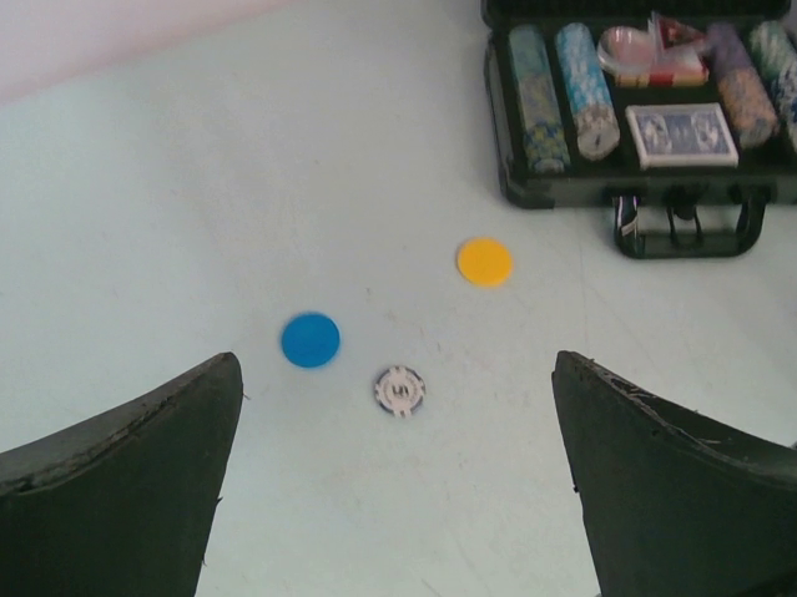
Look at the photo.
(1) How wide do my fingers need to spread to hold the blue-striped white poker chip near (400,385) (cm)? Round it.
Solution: 4
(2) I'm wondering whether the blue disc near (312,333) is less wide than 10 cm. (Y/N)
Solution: Y.
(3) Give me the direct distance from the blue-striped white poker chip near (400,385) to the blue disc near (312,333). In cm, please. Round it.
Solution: 9
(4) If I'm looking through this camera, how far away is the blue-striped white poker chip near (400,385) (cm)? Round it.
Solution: 44
